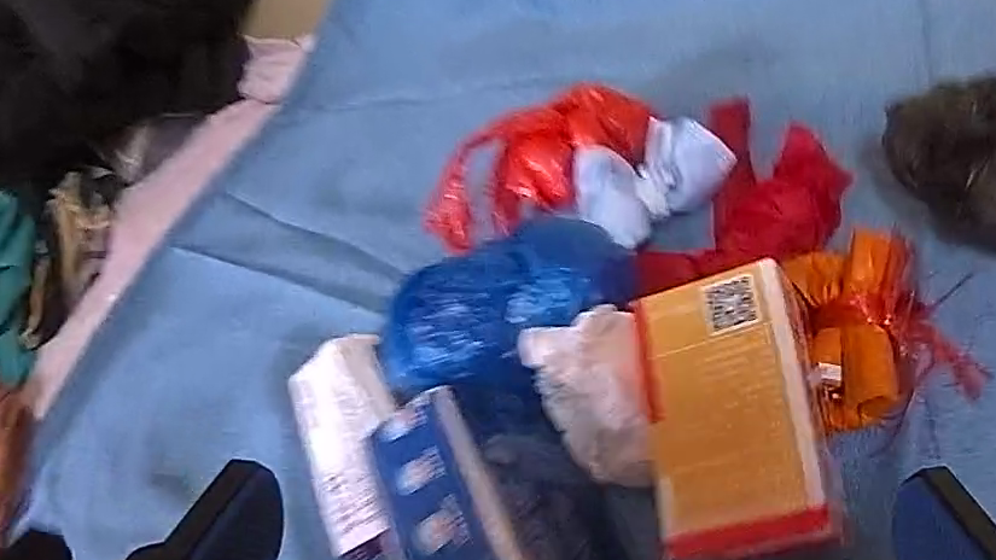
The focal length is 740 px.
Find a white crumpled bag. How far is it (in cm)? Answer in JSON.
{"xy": [589, 389], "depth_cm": 22.6}
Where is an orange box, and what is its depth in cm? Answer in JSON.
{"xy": [734, 425], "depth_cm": 18.2}
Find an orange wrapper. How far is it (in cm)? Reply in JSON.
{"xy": [867, 353], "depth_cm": 21.8}
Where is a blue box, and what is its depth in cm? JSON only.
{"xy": [450, 509], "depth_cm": 20.3}
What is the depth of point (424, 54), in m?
0.583
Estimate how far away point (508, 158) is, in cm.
34.7
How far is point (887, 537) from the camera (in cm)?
20.3
